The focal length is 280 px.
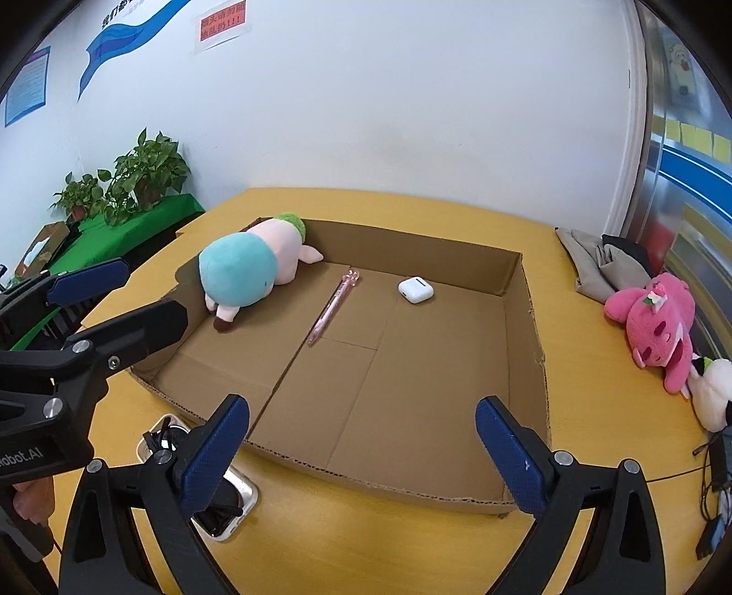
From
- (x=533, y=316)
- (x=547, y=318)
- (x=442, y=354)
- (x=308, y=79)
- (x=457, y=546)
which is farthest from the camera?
(x=308, y=79)

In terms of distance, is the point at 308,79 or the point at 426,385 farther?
the point at 308,79

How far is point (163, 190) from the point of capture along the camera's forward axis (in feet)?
2.789

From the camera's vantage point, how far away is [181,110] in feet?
2.416

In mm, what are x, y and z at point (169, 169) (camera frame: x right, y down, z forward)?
(-779, -589, 818)

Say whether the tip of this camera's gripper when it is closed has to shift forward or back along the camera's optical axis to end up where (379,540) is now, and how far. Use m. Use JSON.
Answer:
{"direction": "forward", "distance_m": 0.050}

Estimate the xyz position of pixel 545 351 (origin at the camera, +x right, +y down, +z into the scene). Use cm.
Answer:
(25.8, 5.1, 33.6)

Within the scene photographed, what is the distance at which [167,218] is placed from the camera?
0.913m

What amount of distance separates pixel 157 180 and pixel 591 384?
137.8cm

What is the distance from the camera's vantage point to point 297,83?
2.094ft

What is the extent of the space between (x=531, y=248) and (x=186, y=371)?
719 mm

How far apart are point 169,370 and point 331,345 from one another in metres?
0.220

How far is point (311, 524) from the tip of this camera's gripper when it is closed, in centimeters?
16.1

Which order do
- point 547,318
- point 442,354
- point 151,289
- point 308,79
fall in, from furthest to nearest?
point 308,79 > point 151,289 > point 547,318 > point 442,354

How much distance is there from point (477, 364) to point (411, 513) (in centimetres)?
19.0

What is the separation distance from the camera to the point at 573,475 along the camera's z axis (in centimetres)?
5.4

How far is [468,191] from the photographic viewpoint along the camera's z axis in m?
0.746

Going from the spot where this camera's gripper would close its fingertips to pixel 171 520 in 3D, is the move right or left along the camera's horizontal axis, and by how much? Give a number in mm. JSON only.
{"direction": "left", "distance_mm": 46}

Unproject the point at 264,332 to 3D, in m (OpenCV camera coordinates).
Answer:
(-0.129, 0.021, 0.352)

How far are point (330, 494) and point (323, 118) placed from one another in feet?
3.019

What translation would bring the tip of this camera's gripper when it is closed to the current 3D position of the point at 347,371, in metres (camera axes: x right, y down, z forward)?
(-0.018, 0.026, 0.183)

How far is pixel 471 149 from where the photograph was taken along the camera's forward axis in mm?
660

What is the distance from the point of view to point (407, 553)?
16.9 cm

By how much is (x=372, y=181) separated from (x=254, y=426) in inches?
31.03

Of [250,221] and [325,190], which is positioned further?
[325,190]

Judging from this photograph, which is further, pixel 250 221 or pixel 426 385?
pixel 250 221

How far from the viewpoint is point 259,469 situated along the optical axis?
225 millimetres
